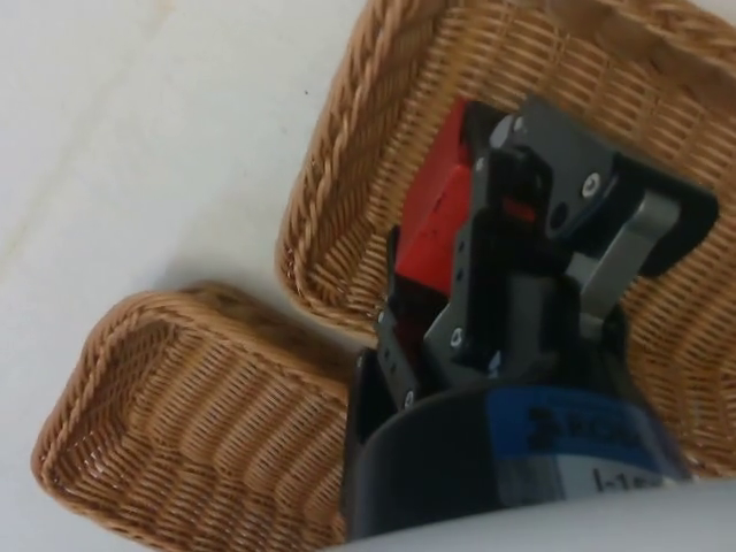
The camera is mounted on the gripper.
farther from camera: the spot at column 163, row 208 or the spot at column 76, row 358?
spot at column 76, row 358
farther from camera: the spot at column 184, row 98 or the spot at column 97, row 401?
spot at column 97, row 401
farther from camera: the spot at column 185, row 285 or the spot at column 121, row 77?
spot at column 185, row 285
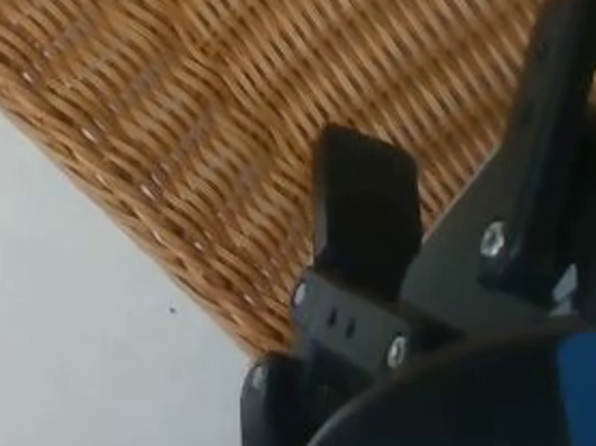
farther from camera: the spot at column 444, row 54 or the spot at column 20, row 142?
spot at column 20, row 142
